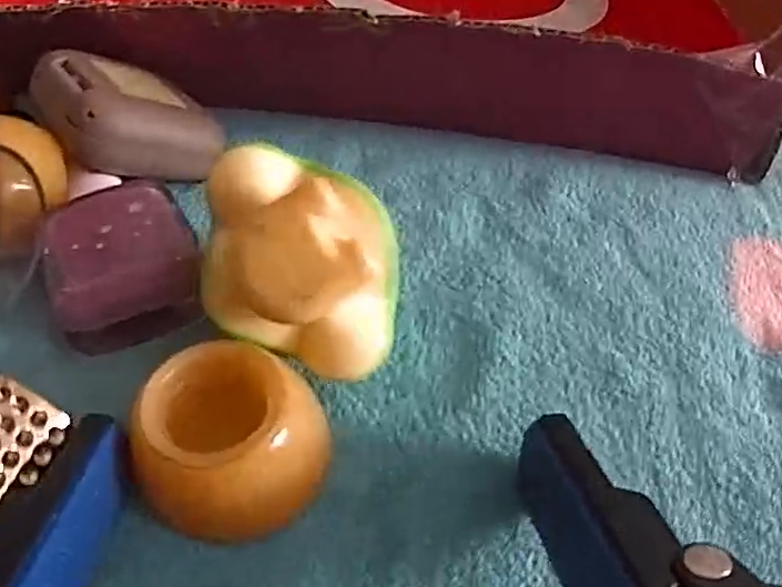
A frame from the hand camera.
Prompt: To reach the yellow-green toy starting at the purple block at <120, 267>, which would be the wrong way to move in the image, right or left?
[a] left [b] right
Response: a

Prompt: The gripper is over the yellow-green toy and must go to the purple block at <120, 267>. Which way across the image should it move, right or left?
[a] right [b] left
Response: b

